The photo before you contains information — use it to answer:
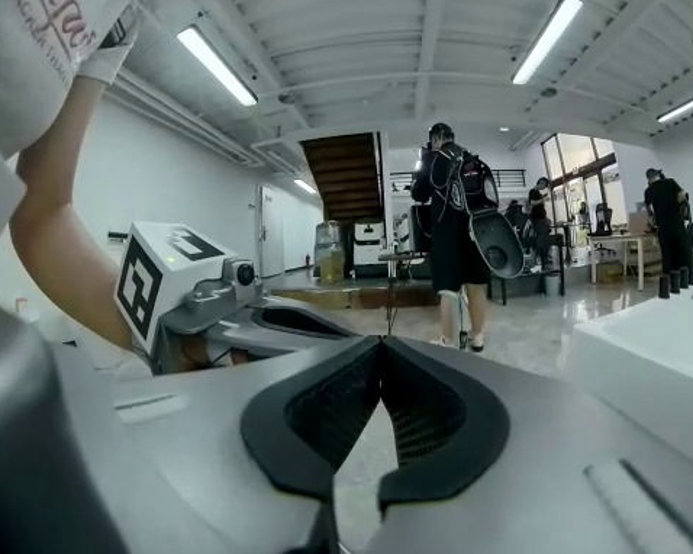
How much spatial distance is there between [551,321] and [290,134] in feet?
13.499

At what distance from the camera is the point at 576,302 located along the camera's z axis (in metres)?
1.760

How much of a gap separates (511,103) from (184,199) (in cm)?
491.5

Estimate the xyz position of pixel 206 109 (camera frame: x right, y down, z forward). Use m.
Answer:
(-2.108, -2.221, 2.348)

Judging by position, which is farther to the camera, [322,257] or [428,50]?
[322,257]

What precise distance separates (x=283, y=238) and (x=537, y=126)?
5826 millimetres

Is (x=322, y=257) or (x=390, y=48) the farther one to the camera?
(x=322, y=257)

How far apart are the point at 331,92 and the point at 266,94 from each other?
33.00 inches

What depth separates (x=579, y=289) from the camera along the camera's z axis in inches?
83.22

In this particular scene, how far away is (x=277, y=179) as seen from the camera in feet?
16.494

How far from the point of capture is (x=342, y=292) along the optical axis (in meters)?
3.063

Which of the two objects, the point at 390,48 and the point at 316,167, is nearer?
the point at 390,48

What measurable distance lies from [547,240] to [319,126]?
3.680m

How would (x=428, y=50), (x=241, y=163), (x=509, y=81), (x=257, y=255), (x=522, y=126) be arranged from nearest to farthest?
1. (x=428, y=50)
2. (x=509, y=81)
3. (x=522, y=126)
4. (x=241, y=163)
5. (x=257, y=255)

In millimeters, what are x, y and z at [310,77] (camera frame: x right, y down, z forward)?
(-523, -2276, 1932)

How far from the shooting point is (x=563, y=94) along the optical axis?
1.399 m

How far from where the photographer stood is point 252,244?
14.243 ft

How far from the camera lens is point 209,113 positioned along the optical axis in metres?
2.442

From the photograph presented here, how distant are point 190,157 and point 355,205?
319.9 centimetres

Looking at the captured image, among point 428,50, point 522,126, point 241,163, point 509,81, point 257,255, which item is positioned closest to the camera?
point 428,50

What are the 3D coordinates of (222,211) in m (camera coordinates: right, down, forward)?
(-2.144, -1.042, 3.461)

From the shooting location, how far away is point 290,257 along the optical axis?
589.0cm

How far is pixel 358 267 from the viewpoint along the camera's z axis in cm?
381.2
